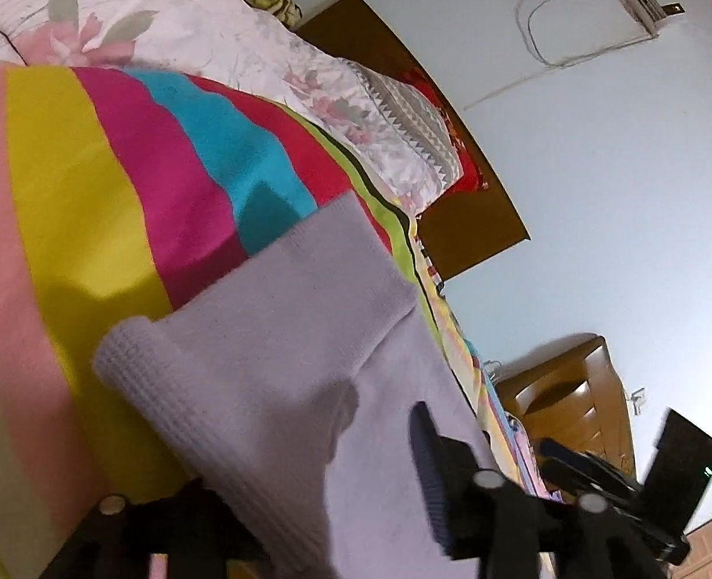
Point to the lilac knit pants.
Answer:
(297, 361)

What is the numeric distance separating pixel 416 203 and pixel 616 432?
1.674 meters

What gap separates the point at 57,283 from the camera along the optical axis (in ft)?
0.289

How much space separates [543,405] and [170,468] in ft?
5.831

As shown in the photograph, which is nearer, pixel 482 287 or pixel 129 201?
pixel 129 201

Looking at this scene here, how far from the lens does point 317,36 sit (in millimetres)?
1484

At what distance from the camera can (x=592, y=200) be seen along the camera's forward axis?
1.375m

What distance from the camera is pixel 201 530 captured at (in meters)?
0.056

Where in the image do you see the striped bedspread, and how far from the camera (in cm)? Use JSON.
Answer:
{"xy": [65, 205], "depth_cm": 10.0}

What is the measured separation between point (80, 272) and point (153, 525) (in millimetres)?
86

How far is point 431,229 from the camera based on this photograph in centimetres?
159.9

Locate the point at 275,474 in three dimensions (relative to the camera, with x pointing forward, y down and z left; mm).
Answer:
(76, 44, 19)

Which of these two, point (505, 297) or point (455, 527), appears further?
point (505, 297)

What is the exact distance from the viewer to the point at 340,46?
1.469 metres

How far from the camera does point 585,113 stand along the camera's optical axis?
1276 millimetres

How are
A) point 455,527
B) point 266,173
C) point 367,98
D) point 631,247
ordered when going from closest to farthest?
1. point 455,527
2. point 266,173
3. point 367,98
4. point 631,247

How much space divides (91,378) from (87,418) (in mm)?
13

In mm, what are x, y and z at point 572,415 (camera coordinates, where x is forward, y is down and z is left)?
(1461, 596, -1084)

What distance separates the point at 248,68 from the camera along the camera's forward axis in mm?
456
